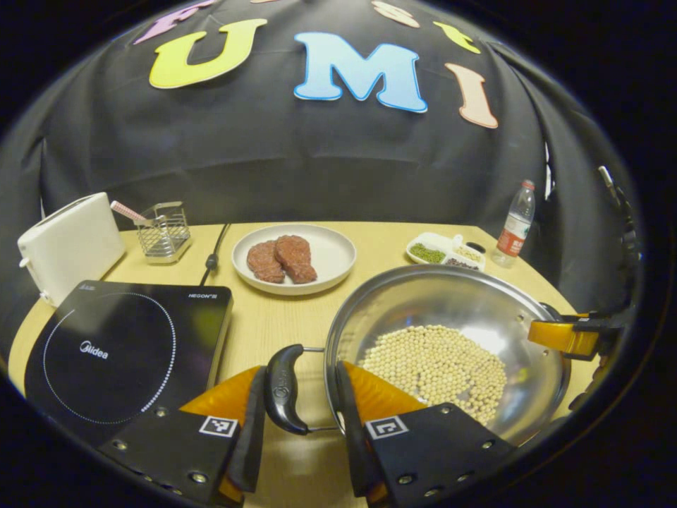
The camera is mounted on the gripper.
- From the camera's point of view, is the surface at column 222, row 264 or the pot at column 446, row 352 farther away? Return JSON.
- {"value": "surface at column 222, row 264"}
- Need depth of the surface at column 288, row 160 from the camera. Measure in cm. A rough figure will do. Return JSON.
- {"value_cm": 50}
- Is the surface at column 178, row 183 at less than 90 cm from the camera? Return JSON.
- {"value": true}
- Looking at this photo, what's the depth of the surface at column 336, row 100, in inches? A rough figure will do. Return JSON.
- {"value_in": 17}
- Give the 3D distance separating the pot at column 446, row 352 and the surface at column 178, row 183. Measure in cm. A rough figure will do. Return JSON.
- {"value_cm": 68}
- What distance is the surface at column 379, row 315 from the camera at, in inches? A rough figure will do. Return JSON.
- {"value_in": 9}
